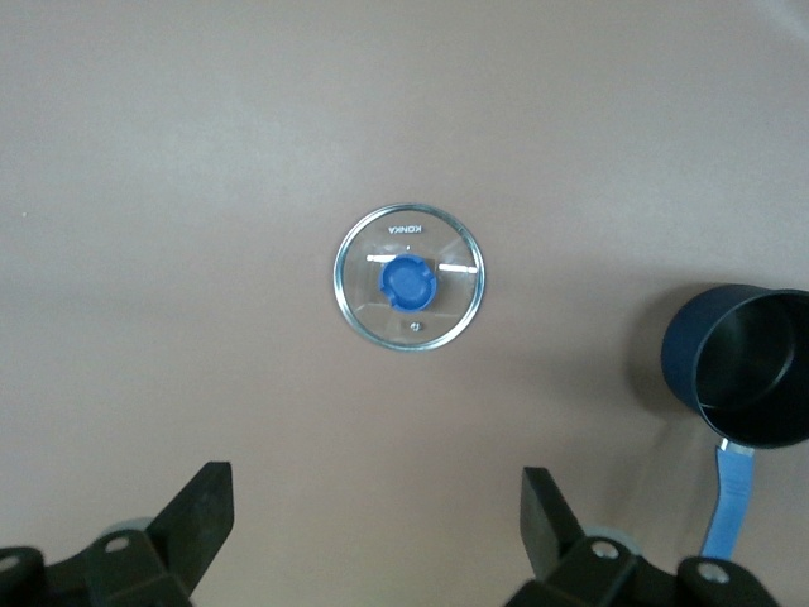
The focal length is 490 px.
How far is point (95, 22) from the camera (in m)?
0.533
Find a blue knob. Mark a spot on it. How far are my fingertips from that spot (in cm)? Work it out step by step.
Where the fingertips would meet: pixel (377, 494), depth ≈ 16.4 cm
Blue knob: pixel (408, 283), depth ≈ 51.5 cm
Forward = object depth - fingertip depth = 51.5 - 16.4 = 35.1 cm
Right of the fingertips ≈ 1.1 cm
Down from the fingertips ≈ -8.8 cm
Straight-line distance = sqrt(forward^2 + right^2 + down^2) = sqrt(35.1^2 + 1.1^2 + (-8.8)^2) = 36.2 cm
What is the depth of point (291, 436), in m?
0.615
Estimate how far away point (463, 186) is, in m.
0.555
